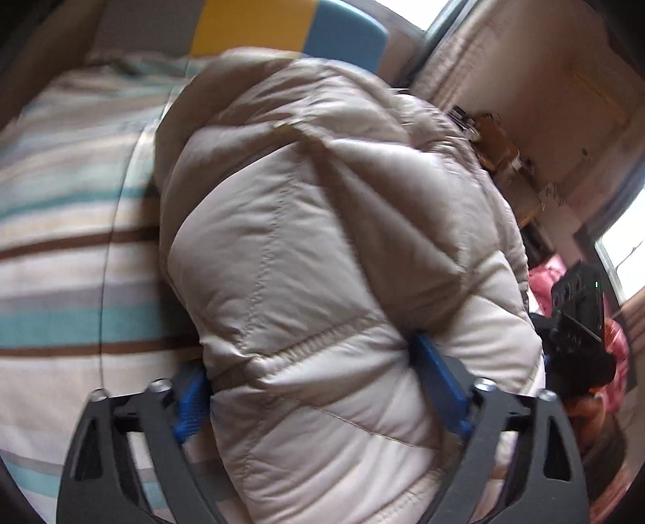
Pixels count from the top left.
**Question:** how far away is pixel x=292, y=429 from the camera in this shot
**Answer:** 67 millimetres

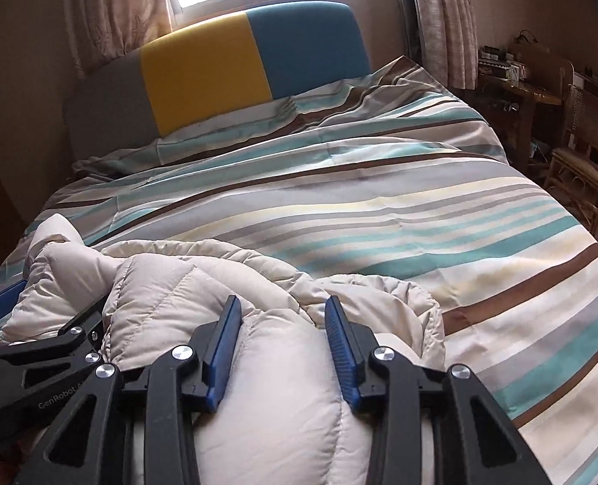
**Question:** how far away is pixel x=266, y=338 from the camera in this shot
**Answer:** 101 millimetres

